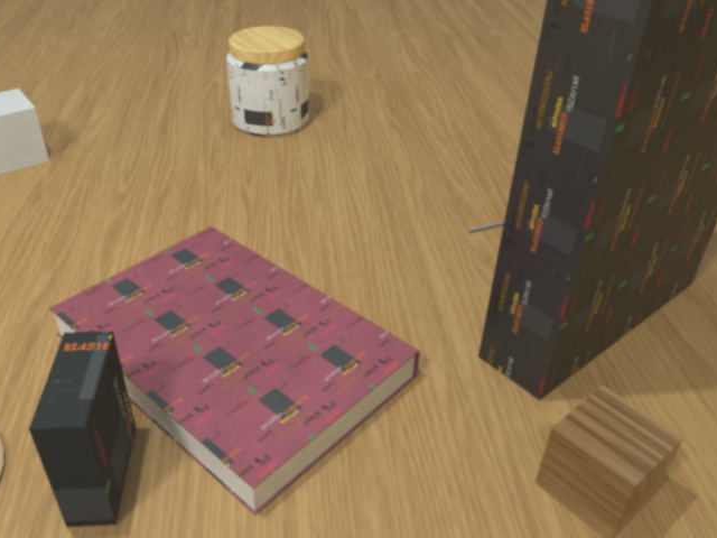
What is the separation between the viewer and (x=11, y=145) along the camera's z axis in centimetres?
65.8

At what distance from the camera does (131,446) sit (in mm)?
404

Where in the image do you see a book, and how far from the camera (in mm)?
(242, 360), 434 mm

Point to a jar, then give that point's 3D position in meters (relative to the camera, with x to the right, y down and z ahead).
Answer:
[268,81], at (-0.093, -0.194, 0.703)

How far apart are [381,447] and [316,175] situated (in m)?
0.34

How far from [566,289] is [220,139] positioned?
46.0 centimetres

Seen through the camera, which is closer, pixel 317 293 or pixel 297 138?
pixel 317 293

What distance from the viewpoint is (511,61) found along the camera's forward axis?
0.95 metres

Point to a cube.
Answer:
(5, 131)

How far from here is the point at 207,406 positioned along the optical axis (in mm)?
402

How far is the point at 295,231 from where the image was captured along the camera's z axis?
599 mm

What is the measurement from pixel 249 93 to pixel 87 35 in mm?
440

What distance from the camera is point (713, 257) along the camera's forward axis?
589 mm

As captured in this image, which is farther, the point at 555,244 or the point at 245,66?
the point at 245,66

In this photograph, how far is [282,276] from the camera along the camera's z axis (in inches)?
19.93

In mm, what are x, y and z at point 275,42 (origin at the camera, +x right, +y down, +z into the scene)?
(-87, -236, 709)

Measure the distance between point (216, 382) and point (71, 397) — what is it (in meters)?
0.10

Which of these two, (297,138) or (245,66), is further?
(297,138)

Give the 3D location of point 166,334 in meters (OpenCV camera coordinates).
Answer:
(-0.128, 0.044, 0.451)

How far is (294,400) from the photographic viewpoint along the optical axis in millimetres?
409
